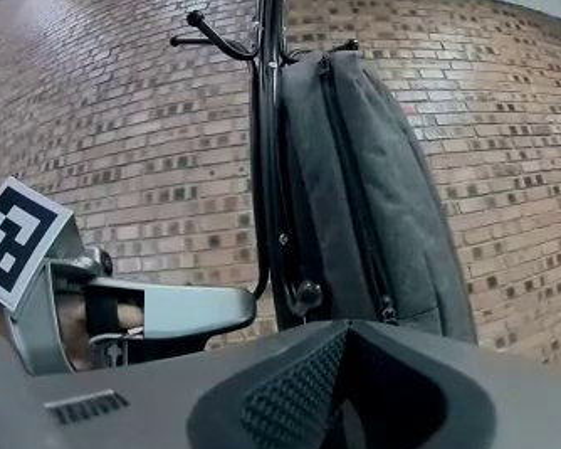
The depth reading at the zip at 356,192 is 16.7 cm.
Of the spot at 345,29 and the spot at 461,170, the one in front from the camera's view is the spot at 461,170.
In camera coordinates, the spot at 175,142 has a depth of 94.4 cm.
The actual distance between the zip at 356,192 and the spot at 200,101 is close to 98.4 cm.
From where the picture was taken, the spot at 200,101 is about 95.5 cm away.
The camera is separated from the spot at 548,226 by 67.3 cm.
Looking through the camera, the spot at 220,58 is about 97.4 cm away.
